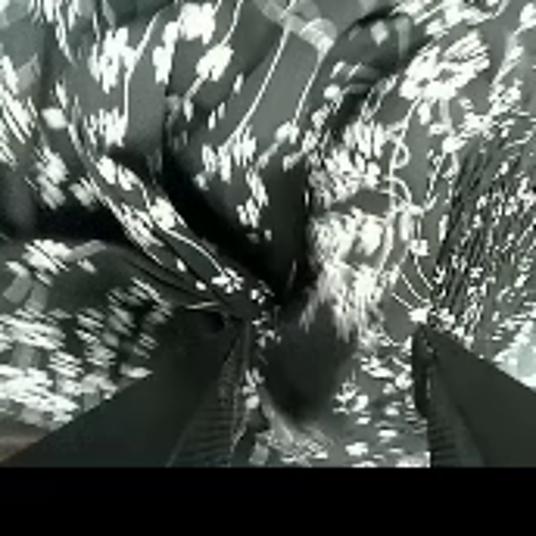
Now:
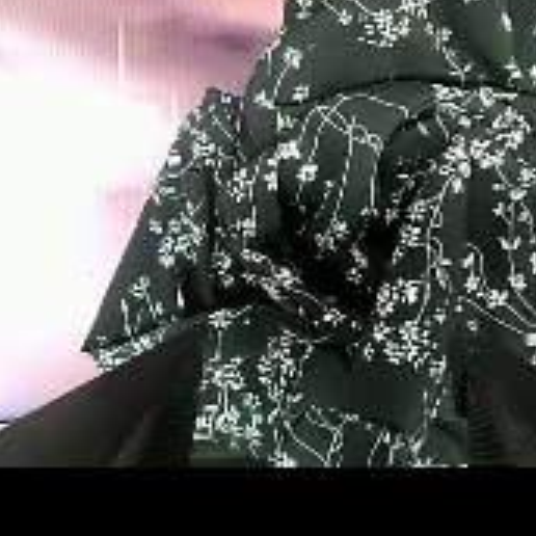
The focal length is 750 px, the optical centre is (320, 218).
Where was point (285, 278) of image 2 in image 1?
[162, 216]
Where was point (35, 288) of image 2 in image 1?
out of view
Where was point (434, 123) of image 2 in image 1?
[392, 27]
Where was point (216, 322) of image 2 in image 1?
[36, 258]
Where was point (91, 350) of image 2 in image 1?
out of view
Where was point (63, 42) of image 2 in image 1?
out of view
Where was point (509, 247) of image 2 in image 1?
[425, 206]
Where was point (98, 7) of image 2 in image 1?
out of view
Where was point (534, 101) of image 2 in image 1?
[498, 31]
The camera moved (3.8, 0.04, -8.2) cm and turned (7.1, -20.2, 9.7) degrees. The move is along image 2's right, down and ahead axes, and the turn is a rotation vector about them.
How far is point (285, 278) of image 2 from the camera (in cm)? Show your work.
In image 1: (162, 216)
Lens distortion: small
With the camera's turn undone = (162, 216) rotated by (-7.1, 20.2, -9.7) degrees = (438, 314)
Parallax in x = 438 - 285 = 153 px
Pixels from centre = 438 - 320 = 118 px
Depth = (focal length × move right - pixels from centre × move ahead) / parallax = (750 × 3.8 - 118 × (-8.2)) / 153 = (2850 - (-967.6)) / 153 = 3817.6 / 153 = 25.0 cm
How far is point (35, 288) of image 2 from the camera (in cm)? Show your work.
In image 1: out of view, so can't triangulate
Depth ≈ 28.4 cm
